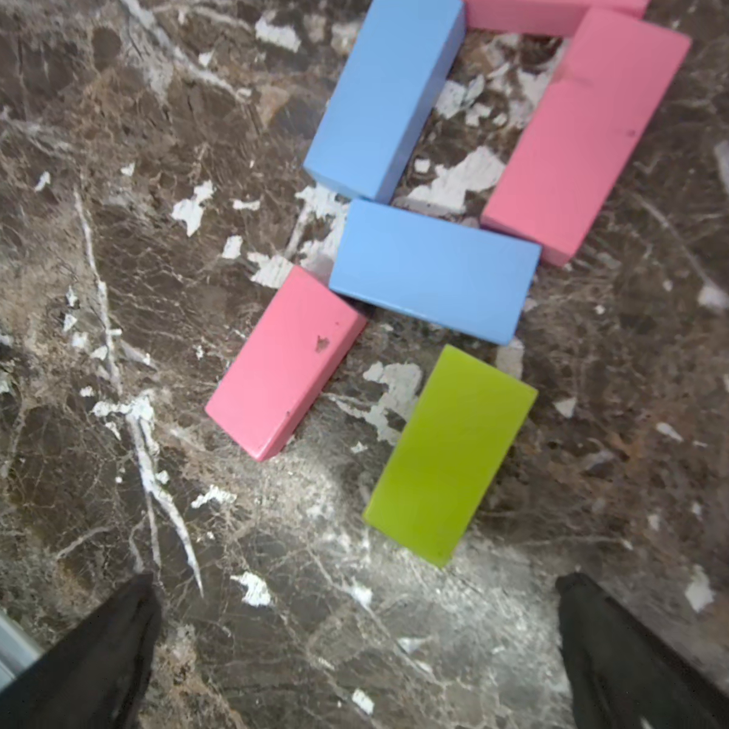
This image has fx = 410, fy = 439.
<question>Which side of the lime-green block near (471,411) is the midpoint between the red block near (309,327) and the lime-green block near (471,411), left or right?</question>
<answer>left</answer>
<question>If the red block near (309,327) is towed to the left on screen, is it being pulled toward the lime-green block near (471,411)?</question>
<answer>no</answer>
